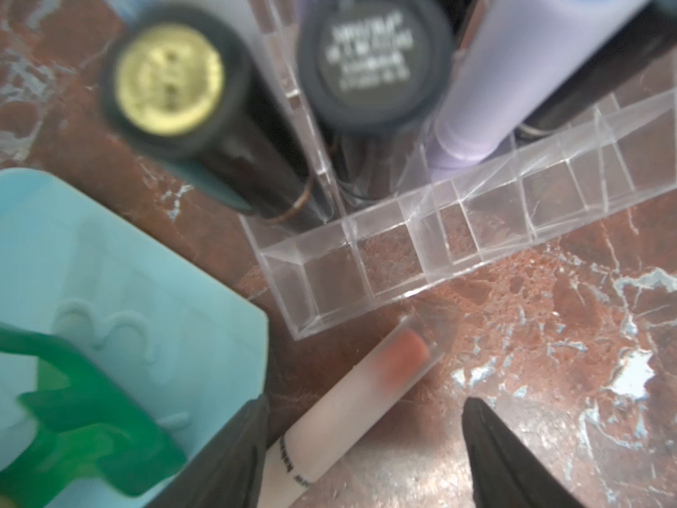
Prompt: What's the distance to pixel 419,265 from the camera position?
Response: Approximately 11.4 cm

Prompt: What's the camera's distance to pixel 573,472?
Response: Approximately 10.5 cm

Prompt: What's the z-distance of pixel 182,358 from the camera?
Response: Approximately 12.0 cm

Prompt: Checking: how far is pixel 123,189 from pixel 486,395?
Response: Approximately 17.2 cm

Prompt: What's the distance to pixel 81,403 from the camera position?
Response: Approximately 10.3 cm

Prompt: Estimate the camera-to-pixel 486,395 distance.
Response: Approximately 11.0 cm

